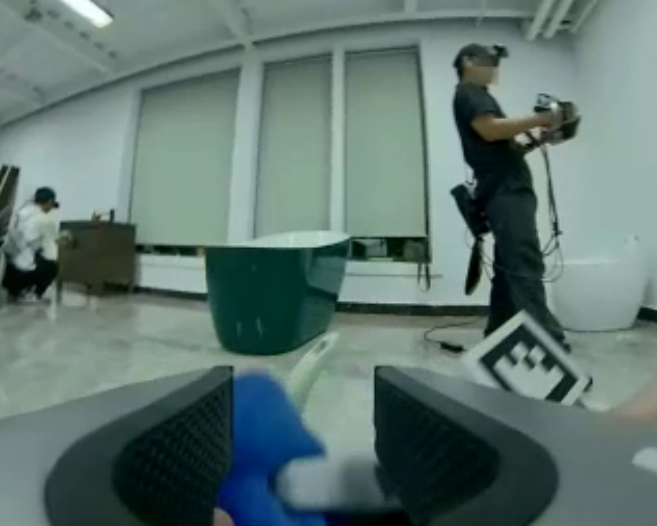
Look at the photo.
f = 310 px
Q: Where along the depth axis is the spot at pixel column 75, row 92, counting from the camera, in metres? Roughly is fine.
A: Roughly 3.13 m
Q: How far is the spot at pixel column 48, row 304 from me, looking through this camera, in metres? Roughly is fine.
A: Roughly 1.96 m
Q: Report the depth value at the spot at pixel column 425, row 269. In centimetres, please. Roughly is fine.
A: Roughly 248 cm
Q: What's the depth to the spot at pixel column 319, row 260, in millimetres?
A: Roughly 1592 mm
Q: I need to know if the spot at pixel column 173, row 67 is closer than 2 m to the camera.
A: No
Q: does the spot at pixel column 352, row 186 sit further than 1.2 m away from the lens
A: Yes
